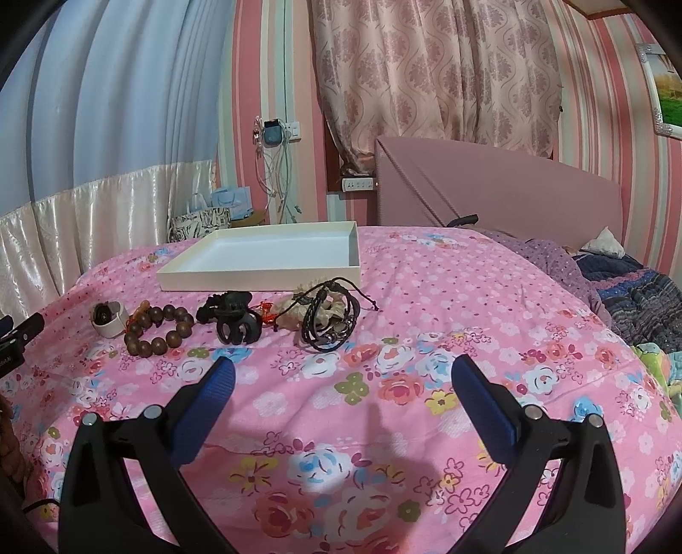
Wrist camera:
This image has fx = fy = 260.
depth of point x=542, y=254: 769 millimetres
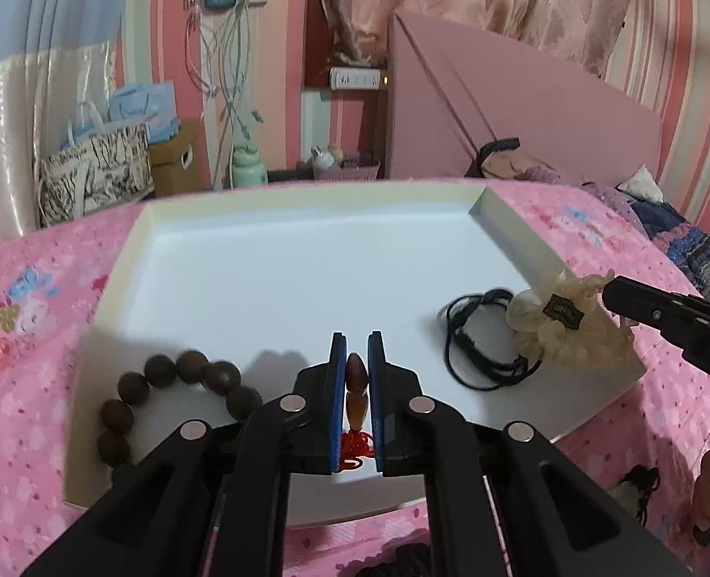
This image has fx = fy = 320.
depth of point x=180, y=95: 680 millimetres
